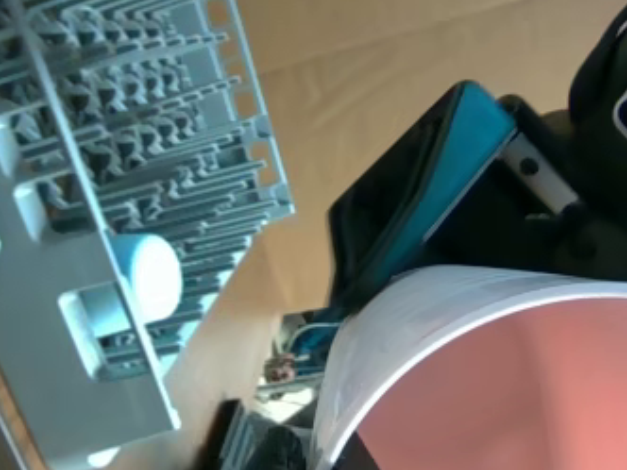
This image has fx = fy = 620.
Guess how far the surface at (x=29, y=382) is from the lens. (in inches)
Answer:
Around 15.4 inches.
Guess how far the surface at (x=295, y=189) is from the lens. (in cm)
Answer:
Its depth is about 99.1 centimeters.
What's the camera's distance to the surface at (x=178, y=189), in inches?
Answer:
I'd say 26.2 inches.
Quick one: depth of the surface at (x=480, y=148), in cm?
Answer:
Around 17.6 centimeters.
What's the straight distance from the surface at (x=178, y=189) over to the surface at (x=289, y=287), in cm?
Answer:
Close to 43.2 centimeters.
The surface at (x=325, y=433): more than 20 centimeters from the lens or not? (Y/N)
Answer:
N
